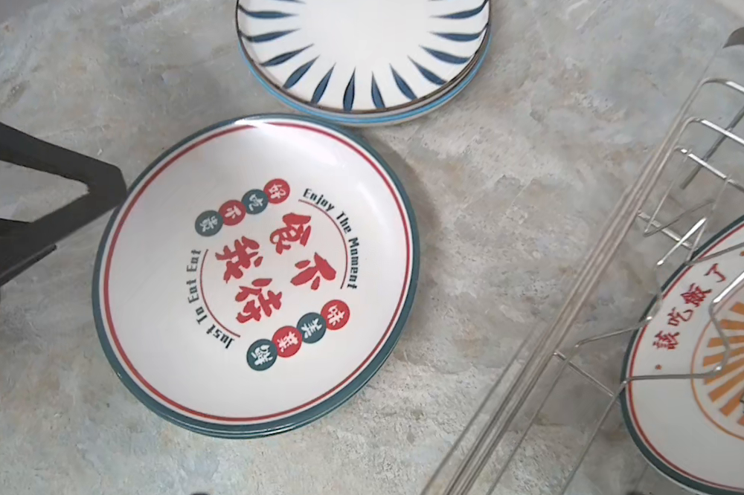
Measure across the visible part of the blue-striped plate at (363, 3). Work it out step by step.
Actual size ~ 20.1 cm
Edges: (236, 18), (489, 18)
Apparent size = 489 - 236 = 253 px
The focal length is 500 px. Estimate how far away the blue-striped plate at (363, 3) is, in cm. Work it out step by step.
Distance from the camera = focal length * actual size / apparent size = 500 * 20.1 / 253 = 39.7 cm
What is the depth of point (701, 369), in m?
0.264
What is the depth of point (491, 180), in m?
0.367
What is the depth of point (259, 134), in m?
0.349
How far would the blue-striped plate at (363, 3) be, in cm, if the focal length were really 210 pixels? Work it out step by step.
Distance from the camera = focal length * actual size / apparent size = 210 * 20.1 / 253 = 16.7 cm
